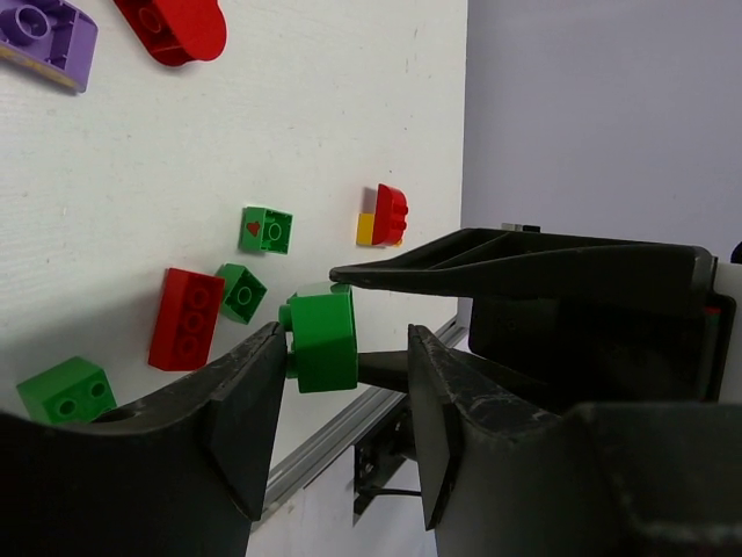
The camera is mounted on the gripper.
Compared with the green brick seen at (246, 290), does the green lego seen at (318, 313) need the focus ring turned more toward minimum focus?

Yes

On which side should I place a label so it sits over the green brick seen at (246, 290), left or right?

Left

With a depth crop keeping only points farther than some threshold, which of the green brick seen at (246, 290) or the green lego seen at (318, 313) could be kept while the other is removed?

The green brick

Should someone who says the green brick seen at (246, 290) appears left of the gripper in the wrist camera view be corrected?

No

